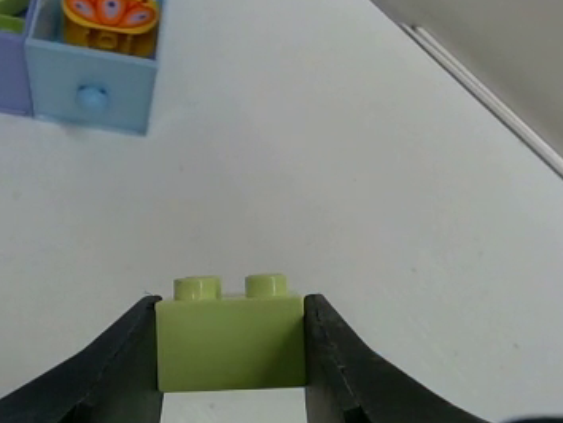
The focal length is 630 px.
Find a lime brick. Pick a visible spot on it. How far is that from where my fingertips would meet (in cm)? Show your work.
Where the fingertips would meet: at (235, 310), depth ≈ 14.9 cm
Lime brick: at (220, 342), depth ≈ 13.3 cm
Forward = object depth − fingertip depth = 13.3 − 14.9 = -1.6 cm
Right of the fingertips ≈ -0.3 cm
Down from the fingertips ≈ 0.5 cm
Distance = √(forward² + right² + down²) = √((-1.6)² + (-0.3)² + 0.5²) = 1.7 cm
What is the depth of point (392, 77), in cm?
50.1
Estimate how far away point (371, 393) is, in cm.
8.7
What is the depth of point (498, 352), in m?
0.421
